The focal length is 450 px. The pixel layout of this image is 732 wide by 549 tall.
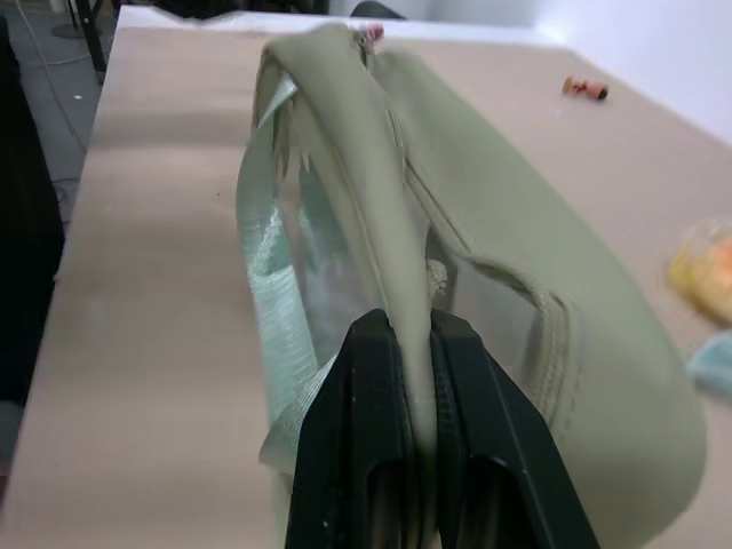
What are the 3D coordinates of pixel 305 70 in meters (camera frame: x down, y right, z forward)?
(-0.068, -0.018, 0.148)

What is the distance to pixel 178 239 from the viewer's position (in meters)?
0.330

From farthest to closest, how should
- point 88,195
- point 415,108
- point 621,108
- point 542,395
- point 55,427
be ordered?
point 621,108, point 88,195, point 55,427, point 415,108, point 542,395

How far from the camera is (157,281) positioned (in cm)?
29.7

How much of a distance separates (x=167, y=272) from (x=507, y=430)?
28.7cm

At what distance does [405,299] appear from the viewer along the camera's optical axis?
0.084 metres

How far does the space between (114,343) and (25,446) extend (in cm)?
6.5

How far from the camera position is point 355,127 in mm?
120

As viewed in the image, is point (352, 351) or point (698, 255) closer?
point (352, 351)

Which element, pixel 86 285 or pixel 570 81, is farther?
pixel 570 81

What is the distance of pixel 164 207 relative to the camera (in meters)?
0.355

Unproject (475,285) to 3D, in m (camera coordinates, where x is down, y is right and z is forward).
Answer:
(0.002, 0.025, 0.098)

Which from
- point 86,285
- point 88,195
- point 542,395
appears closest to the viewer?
point 542,395

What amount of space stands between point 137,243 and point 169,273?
4.2 cm

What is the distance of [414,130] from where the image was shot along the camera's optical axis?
0.138 m

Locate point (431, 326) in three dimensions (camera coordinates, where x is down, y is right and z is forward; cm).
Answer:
(0.9, 1.3, 8.2)

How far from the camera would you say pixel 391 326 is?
0.267 feet

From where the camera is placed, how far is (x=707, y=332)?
1.039 ft

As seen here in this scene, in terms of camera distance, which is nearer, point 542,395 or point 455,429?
point 455,429

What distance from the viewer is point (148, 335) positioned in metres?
0.266

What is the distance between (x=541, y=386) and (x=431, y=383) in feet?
0.096

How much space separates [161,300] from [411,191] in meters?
0.224

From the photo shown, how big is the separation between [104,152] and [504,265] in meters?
0.414
